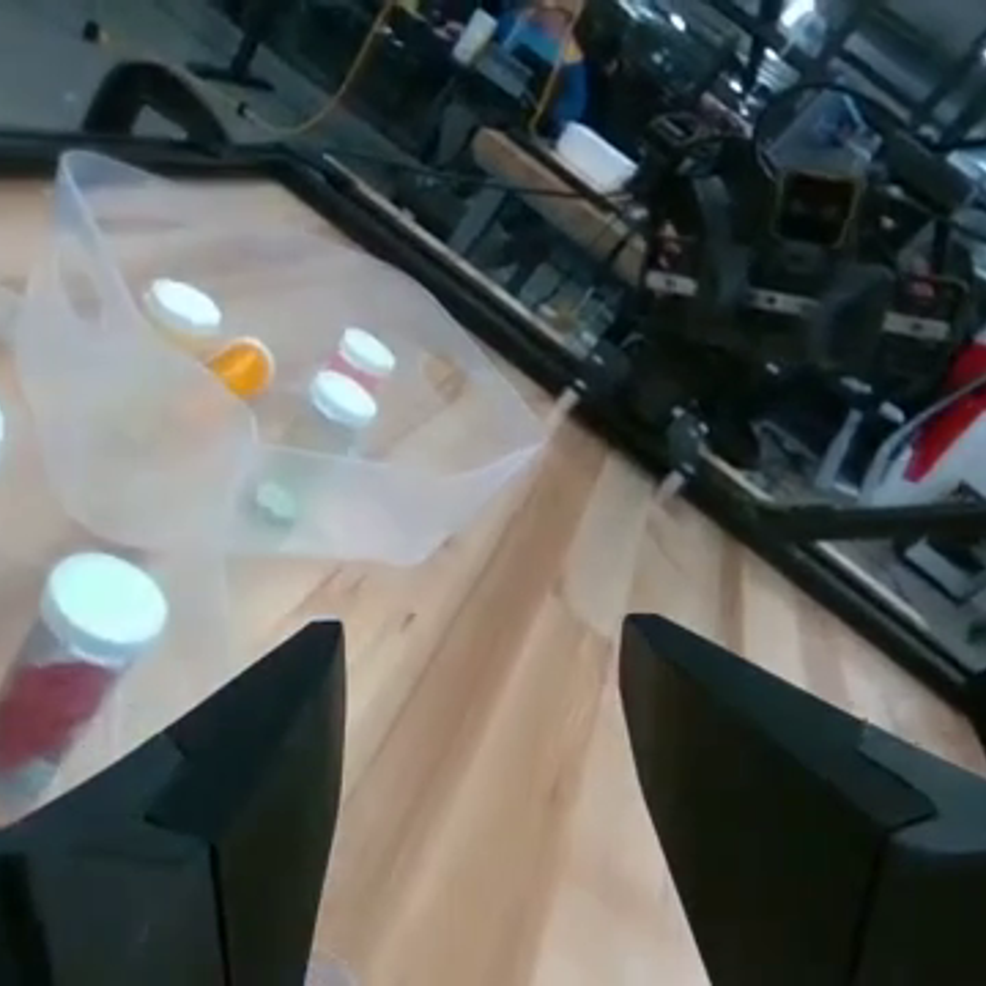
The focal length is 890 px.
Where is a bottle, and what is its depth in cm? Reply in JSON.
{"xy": [94, 634], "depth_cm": 18.5}
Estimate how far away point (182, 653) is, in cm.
28.9
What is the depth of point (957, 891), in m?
0.049
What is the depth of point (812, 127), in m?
0.567
